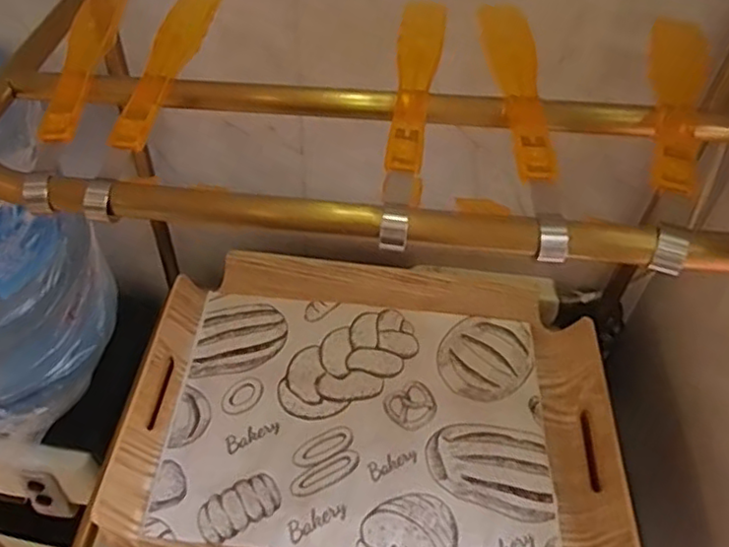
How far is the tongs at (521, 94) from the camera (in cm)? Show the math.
Endpoints: (498, 5), (543, 183)
Physical size ≈ 11.0 cm
Apparent size = √((543 − 498)² + (183 − 5)²) = 184 px
Focal length ≈ 620 px
Distance = focal length × physical size / apparent size = 620 × 11.0 / 184 = 37.1 cm
